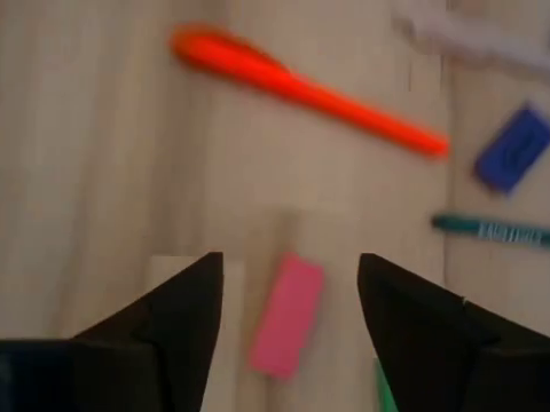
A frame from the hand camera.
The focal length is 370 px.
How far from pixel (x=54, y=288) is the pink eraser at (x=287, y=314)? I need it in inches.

3.9 inches

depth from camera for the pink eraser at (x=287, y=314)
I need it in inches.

6.4 inches

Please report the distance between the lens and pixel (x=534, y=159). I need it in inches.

7.2 inches

